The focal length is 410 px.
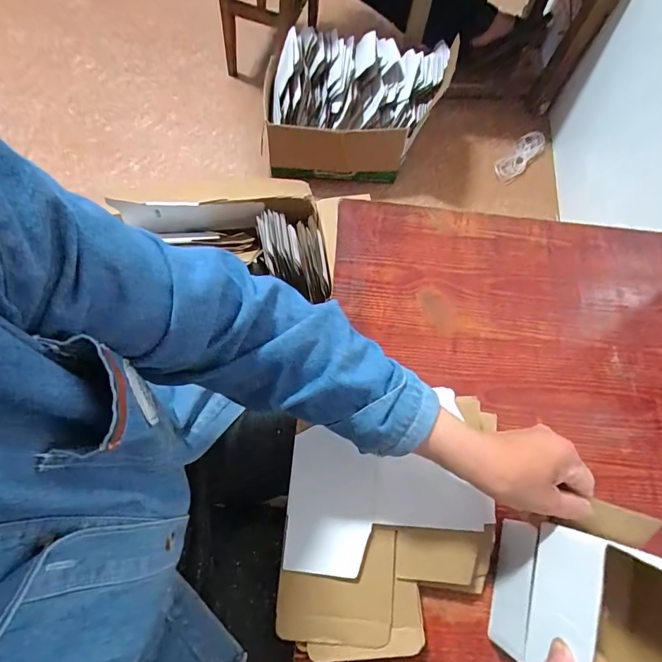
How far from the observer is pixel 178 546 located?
0.308 m

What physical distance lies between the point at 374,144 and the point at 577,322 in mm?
789

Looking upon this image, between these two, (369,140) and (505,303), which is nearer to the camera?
(505,303)

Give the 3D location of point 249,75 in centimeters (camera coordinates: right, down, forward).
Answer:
(-28.9, -90.8, 146.5)

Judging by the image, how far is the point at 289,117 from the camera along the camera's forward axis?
3.602 ft

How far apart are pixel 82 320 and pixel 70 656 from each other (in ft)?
0.579

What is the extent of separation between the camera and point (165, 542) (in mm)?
287

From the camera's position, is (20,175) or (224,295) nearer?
(20,175)

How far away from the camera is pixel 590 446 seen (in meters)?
0.503

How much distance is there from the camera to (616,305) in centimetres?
58.9

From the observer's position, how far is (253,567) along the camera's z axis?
1.541 feet

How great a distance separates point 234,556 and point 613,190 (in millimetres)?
1337

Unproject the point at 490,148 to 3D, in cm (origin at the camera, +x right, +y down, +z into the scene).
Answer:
(51.0, -58.2, 131.8)

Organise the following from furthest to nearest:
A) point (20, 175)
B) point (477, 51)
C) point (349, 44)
point (477, 51), point (349, 44), point (20, 175)

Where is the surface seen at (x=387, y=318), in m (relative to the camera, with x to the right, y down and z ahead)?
(0.075, -0.016, 0.548)

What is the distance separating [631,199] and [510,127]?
0.419 m

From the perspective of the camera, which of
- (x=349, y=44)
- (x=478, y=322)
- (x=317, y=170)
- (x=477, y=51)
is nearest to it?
(x=478, y=322)

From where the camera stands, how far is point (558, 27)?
1441 millimetres

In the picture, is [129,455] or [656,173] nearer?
[129,455]

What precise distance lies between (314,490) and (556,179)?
1.292 m

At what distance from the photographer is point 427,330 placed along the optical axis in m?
0.541

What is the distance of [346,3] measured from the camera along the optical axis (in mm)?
1287

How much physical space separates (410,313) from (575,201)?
1.022 m
